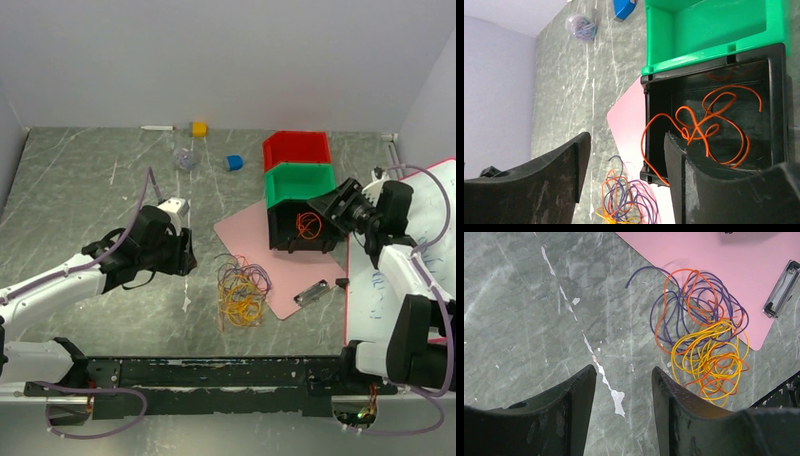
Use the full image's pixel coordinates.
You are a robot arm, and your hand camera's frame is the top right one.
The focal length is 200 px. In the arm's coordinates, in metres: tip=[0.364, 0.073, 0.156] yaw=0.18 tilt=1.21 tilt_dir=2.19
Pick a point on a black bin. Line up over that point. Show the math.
Black bin: at (776, 107)
Spot straight below the gripper: (719, 137)
Gap right in the image ≈ 0.079 m
Gap up in the image ≈ 0.019 m
Image right, in the arm's axes = (cos(yaw), sin(yaw)) = (cos(0.18), sin(0.18)) = (0.984, 0.179)
Image up, in the arm's axes = (-sin(yaw), cos(yaw)) = (-0.179, 0.984)
Move = gap right * image right + gap up * image up = 0.079 * (0.984, 0.179) + 0.019 * (-0.179, 0.984) = (0.074, 0.033) m
Goal = tip + move = (0.364, 0.073) + (0.074, 0.033) = (0.438, 0.106) m
Distance to move = sqrt(0.074^2 + 0.033^2) = 0.081 m
Lined up before the move (within 0.02 m)? 0.081 >= 0.02, so no
